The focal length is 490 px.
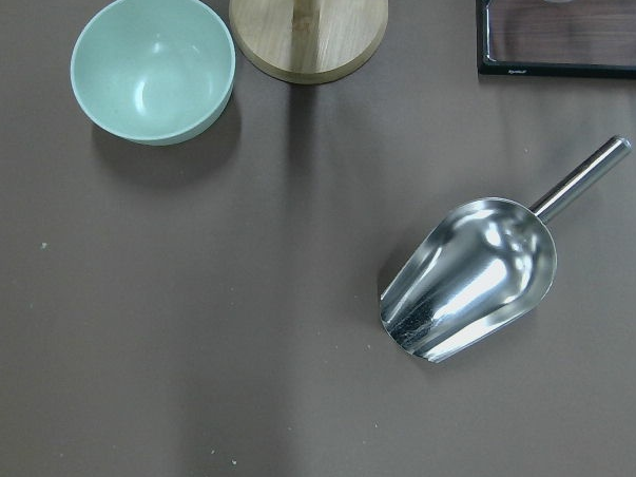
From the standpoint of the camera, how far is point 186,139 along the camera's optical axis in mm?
416

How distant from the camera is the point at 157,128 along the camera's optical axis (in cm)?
43.9

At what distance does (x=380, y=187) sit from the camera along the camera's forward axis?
438 mm

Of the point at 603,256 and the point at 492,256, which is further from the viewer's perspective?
the point at 603,256

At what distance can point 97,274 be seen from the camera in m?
0.43

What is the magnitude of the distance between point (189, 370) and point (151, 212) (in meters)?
0.14

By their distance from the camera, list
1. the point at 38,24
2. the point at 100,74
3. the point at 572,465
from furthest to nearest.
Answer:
the point at 38,24 → the point at 100,74 → the point at 572,465

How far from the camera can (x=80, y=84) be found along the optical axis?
1.310 ft

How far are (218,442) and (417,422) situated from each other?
16.3 centimetres

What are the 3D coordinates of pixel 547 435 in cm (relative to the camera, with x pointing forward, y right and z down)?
(39.9, 18.8, 16.1)

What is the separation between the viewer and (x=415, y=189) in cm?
43.7

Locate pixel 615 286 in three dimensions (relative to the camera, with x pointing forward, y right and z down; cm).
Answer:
(42.0, 25.8, 4.2)

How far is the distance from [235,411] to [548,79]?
1.350ft

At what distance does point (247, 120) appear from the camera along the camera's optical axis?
1.478 feet

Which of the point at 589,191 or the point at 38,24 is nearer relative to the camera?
the point at 589,191

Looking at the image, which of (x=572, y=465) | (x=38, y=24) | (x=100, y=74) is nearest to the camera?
(x=572, y=465)

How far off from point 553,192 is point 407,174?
121 millimetres

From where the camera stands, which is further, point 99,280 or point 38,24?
point 38,24

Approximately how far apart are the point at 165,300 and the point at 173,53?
226mm

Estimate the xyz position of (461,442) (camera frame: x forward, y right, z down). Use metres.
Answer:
(0.399, 0.117, 0.166)

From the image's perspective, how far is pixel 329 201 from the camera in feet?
1.43

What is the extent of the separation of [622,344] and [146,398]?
1.323ft

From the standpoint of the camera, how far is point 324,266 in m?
0.43
